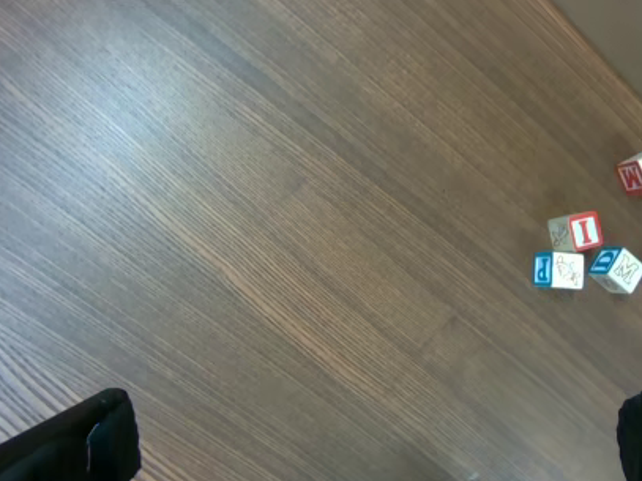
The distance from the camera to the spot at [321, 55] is 422 millimeters.
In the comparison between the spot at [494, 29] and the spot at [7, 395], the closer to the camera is the spot at [7, 395].
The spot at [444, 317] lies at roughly 421 millimeters from the camera.
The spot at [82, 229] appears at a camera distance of 389 millimeters.
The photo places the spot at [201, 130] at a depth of 405 millimeters.
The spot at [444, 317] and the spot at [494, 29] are 264 millimeters apart.
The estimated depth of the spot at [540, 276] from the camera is 424 millimeters.
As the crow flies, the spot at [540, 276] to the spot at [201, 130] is 303 millimeters.
